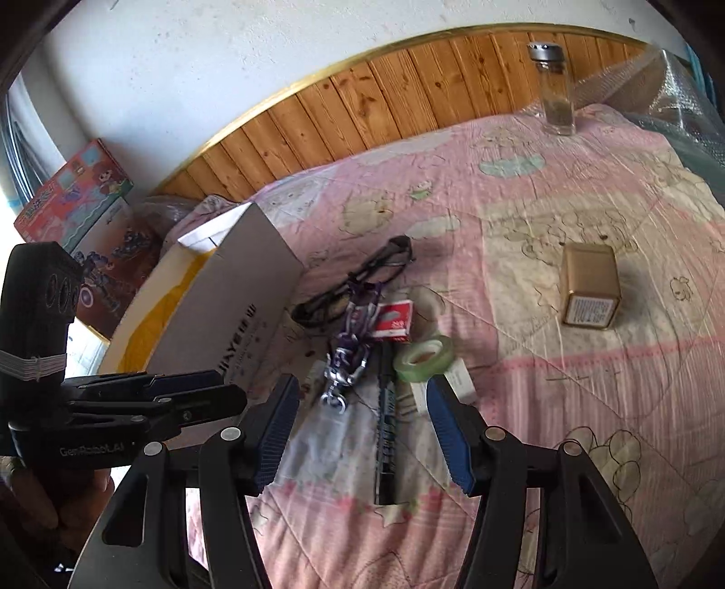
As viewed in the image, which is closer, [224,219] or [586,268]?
[586,268]

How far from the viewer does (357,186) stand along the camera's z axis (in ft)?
1.565

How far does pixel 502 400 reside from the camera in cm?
17.2

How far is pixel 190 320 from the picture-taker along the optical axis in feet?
0.741

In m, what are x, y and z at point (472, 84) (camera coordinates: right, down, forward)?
(0.234, -0.471, 0.414)

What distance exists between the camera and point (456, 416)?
0.287 ft

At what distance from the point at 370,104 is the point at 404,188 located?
0.288 m

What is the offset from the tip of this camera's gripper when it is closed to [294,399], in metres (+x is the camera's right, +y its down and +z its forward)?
(-0.030, 0.002, -0.018)

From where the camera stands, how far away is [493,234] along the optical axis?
0.268 m

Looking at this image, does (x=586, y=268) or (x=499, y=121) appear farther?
(x=499, y=121)

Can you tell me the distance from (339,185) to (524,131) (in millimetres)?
386

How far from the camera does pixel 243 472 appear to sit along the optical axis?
0.064 meters

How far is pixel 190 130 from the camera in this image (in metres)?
0.571

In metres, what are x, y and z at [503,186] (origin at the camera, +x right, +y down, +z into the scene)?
(0.187, -0.160, 0.311)

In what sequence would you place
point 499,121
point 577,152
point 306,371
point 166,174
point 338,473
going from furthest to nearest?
point 166,174 → point 499,121 → point 577,152 → point 306,371 → point 338,473

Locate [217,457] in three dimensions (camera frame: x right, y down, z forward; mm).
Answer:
(-41, 43, 64)

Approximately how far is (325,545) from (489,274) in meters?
0.270

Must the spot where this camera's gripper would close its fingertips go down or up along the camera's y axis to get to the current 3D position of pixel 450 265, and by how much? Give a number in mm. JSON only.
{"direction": "up", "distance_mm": 78}

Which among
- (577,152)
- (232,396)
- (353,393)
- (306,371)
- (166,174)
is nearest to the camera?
(232,396)

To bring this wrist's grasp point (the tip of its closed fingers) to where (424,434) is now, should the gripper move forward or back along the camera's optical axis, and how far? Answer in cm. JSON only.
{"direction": "forward", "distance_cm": 5.3}

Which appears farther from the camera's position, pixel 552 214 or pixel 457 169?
pixel 457 169

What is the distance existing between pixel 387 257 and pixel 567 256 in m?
0.170

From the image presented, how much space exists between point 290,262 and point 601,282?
0.336m

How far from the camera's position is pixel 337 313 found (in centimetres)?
26.6

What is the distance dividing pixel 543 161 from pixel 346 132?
0.447 meters

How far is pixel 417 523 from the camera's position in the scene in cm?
14.2

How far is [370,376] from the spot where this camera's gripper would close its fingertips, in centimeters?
10.5
